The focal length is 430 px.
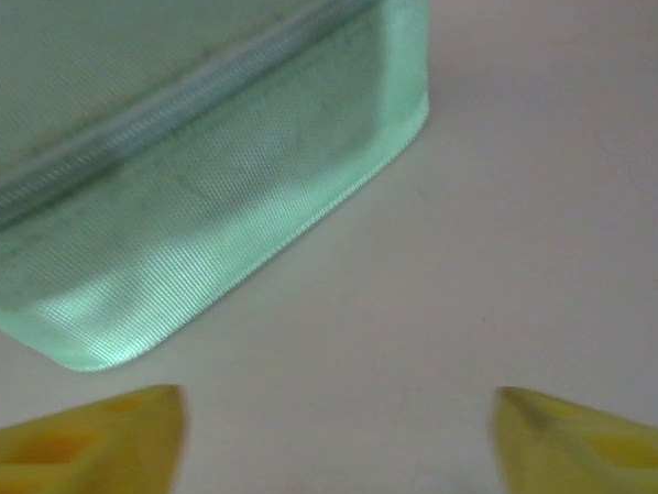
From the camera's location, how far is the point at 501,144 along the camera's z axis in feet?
0.68

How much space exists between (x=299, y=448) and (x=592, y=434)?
0.10 metres

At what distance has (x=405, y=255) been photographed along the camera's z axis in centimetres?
17.9

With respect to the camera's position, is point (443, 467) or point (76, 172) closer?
point (76, 172)

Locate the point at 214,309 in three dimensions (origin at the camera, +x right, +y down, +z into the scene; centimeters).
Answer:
(-4.6, 2.5, 17.4)

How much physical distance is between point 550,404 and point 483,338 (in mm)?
73

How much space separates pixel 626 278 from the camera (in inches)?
6.27

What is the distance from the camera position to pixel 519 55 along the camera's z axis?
24.8 centimetres

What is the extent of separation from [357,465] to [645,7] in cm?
30.8

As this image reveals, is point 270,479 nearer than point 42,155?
No

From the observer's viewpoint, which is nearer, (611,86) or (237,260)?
(237,260)

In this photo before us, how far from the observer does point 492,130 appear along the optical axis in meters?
0.21

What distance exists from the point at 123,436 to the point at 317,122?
0.384 ft

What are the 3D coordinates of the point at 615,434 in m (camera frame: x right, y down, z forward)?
(0.048, 0.031, 0.070)

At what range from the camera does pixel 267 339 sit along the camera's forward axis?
165mm

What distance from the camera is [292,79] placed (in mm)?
138

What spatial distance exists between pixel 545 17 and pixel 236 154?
239 mm

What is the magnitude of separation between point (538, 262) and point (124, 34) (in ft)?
0.55

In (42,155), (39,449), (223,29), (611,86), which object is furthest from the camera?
(611,86)

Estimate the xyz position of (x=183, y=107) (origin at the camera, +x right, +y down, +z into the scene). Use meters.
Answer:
(-0.040, -0.038, 0.119)

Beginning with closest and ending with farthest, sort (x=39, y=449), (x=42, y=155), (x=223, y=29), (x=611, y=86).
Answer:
(x=39, y=449) < (x=42, y=155) < (x=223, y=29) < (x=611, y=86)

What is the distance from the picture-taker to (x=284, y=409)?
148 millimetres

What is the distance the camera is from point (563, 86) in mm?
227
